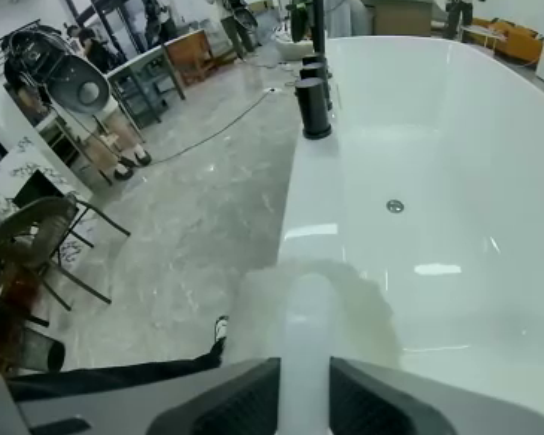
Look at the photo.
Of the two, the spot at pixel (258,152) and the spot at pixel (218,57), which is closest to the camera?
The spot at pixel (258,152).

Of the two, the spot at pixel (193,183) and the spot at pixel (207,130), which is closest to the camera?
The spot at pixel (193,183).

Of the two, the spot at pixel (471,271) and the spot at pixel (438,240), which is closest to the camera?
The spot at pixel (471,271).

Tell me the distance from the viewpoint to the spot at pixel (264,46).
4.20 m.

